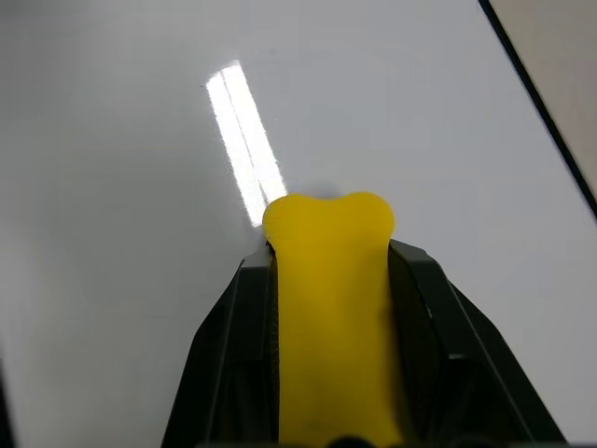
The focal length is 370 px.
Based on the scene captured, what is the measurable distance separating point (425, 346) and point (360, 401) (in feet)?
0.071

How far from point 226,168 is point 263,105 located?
2.6cm

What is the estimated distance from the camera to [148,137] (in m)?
0.117

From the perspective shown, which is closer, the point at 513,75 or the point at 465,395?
the point at 465,395

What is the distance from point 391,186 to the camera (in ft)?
0.410

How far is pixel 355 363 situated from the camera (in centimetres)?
8.2

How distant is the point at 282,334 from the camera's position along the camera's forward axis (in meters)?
0.082

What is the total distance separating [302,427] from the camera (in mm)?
76

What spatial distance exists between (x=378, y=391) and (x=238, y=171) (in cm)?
7.6

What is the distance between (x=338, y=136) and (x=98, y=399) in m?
0.106

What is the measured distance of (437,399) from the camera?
6.6 centimetres

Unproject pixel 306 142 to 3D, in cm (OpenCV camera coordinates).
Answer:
(0.4, -2.7, 12.5)

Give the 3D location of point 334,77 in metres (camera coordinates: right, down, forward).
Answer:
(0.014, -0.052, 0.130)

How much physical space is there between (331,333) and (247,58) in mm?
97

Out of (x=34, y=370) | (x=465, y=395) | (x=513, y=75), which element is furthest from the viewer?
(x=513, y=75)

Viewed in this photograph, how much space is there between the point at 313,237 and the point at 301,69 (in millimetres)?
68

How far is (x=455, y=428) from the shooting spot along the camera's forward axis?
0.216 ft

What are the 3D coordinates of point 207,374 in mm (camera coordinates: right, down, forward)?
(-14, 25, 60)

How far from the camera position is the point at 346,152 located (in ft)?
0.412

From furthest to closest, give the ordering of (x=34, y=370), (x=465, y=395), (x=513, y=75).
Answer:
(x=513, y=75), (x=34, y=370), (x=465, y=395)

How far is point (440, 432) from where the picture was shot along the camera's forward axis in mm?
68

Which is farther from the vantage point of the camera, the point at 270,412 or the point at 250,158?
the point at 250,158

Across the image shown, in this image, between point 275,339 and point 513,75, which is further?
point 513,75
